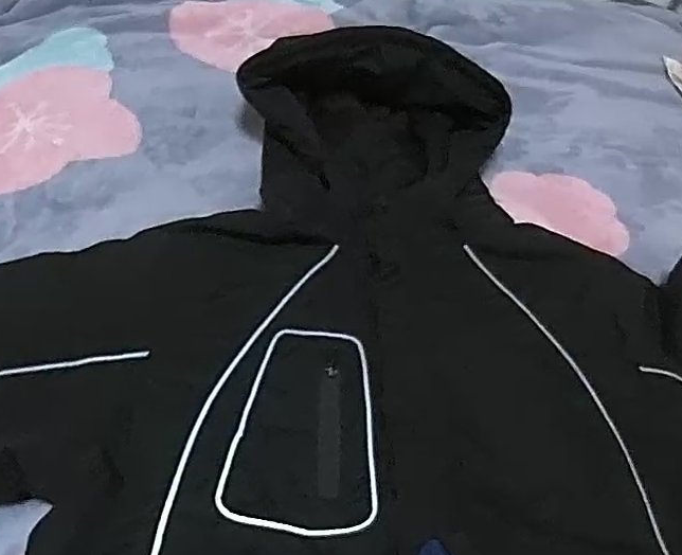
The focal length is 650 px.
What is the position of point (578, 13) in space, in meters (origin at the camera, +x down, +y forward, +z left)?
(-0.404, 0.900, -0.381)

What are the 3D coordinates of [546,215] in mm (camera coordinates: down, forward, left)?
(-67, 664, -219)

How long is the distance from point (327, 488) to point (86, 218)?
343mm

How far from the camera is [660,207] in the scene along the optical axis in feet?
2.31

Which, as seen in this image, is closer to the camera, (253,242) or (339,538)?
(339,538)

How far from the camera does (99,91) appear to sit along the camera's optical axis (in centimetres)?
70.9

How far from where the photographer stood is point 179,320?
1.664ft

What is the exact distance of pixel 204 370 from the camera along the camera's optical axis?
48.2 centimetres

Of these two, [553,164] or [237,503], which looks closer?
[237,503]

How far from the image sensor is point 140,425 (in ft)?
1.45

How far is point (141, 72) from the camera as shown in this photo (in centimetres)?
74.1

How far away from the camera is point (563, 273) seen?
59.5 cm

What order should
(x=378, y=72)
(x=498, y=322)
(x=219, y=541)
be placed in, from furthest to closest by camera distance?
(x=378, y=72) > (x=498, y=322) > (x=219, y=541)

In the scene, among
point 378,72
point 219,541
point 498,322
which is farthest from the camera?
point 378,72

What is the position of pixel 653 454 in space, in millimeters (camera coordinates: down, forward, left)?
(133, 475, -262)

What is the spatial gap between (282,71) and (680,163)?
520 mm

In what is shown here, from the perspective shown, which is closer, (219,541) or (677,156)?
(219,541)

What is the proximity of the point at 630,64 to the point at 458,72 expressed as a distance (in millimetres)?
403

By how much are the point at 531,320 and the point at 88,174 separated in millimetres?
448

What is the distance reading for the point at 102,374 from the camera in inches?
18.13

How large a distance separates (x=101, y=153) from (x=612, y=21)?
78.0 centimetres

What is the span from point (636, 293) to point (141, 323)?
461 mm

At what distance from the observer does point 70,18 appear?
0.80 m
